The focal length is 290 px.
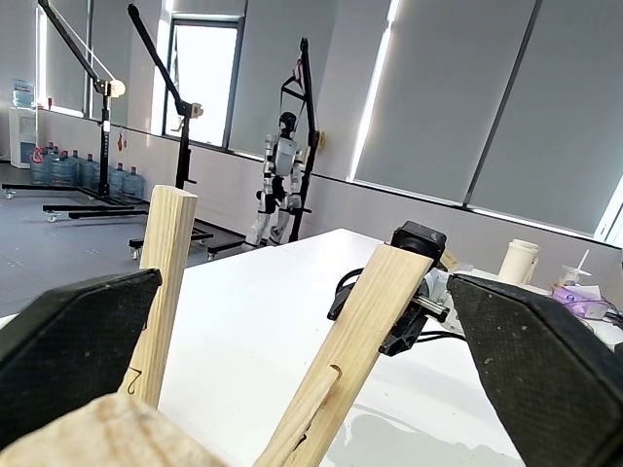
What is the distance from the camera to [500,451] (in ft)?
1.197

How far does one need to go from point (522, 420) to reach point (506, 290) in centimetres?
2.9

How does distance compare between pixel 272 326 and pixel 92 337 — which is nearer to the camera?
pixel 92 337

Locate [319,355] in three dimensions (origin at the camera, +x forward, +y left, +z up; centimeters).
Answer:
(22.2, -0.6, -7.6)

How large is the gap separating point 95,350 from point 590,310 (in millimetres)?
1306

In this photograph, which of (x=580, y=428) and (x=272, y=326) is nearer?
(x=580, y=428)

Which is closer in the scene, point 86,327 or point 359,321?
point 86,327

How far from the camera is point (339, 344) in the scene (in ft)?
0.702

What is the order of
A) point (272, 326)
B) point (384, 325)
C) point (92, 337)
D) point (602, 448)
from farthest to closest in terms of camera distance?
point (272, 326)
point (384, 325)
point (92, 337)
point (602, 448)

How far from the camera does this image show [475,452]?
0.356 m

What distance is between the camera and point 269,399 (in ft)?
1.191

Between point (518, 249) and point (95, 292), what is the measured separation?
46.66 inches

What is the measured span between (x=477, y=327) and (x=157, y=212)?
7.90 inches

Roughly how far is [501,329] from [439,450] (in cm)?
36.4

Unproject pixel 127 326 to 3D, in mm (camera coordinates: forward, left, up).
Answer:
(80, 50, -19)

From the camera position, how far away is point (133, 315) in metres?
0.083

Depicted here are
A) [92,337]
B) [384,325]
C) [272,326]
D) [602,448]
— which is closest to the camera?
[602,448]

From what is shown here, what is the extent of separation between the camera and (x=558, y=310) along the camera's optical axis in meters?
0.063

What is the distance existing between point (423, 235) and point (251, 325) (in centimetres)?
35.2

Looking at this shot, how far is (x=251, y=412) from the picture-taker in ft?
1.116

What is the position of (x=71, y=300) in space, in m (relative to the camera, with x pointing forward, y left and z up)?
(0.060, 0.049, -0.009)

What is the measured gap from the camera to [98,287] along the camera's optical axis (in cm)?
6.9

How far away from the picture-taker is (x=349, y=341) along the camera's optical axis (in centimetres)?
21.0
